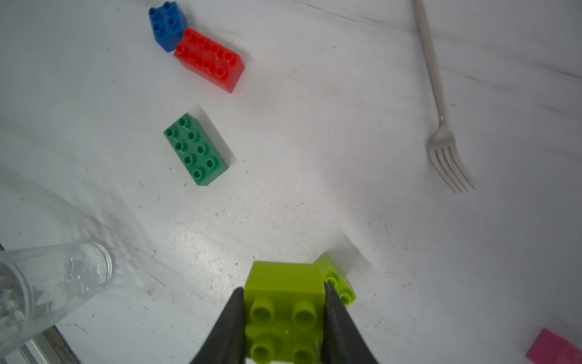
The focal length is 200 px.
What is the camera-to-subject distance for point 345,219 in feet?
0.687

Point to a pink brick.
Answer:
(554,348)

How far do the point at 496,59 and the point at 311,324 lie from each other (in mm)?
291

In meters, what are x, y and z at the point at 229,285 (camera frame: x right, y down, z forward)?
(-0.057, 0.102, 0.215)

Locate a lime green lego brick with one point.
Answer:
[284,292]

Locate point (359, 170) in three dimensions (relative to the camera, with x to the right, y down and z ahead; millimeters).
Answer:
(79, -12, 210)

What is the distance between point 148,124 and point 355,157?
0.750 feet

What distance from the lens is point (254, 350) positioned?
0.080 m

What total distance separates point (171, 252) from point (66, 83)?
221 millimetres

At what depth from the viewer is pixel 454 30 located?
207 millimetres

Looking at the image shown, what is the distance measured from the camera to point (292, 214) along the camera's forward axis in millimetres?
213

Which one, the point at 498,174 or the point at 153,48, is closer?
the point at 498,174

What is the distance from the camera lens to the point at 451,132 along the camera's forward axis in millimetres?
205

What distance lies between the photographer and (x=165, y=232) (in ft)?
0.727

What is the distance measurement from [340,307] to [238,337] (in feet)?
0.128

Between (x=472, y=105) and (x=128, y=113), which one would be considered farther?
(x=128, y=113)

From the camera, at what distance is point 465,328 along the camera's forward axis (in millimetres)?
198

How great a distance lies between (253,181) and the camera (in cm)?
21.7
